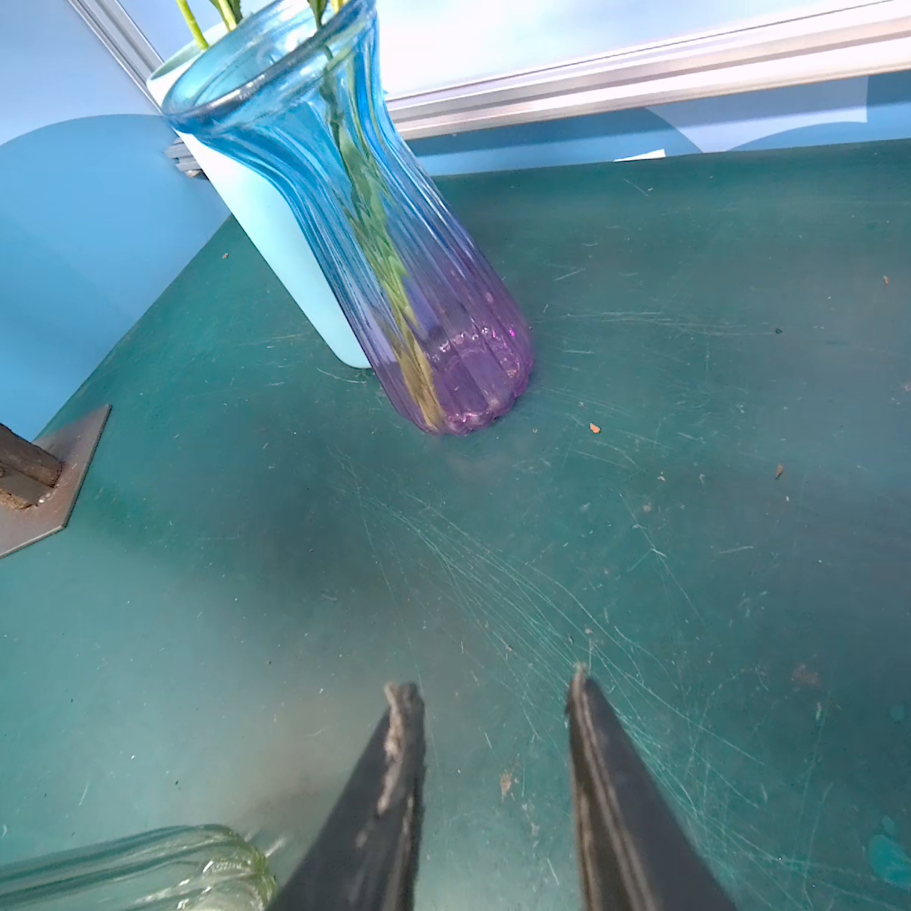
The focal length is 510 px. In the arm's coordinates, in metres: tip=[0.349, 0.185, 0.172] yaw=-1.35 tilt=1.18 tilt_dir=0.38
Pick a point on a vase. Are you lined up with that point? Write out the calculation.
Vase: pixel (279, 96)
Where the gripper would land if it went straight down: (621, 812)
Error right in the image ≈ -0.071 m
Error up in the image ≈ 0.207 m
Image right, in the arm's axes = (cos(yaw), sin(yaw)) = (cos(-1.35), sin(-1.35)) = (0.219, -0.976)
Image up, in the arm's axes = (-sin(yaw), cos(yaw)) = (0.976, 0.219)
Move = error right × image right + error up × image up = -0.071 × (0.219, -0.976) + 0.207 × (0.976, 0.219) = (0.186, 0.115) m
New position = tip + move = (0.349, 0.185) + (0.186, 0.115) = (0.535, 0.300) m
Length of the move = √(0.186² + 0.115²) = 0.219 m
Lined up (within 0.02 m)? 0.219 ≥ 0.02, so no
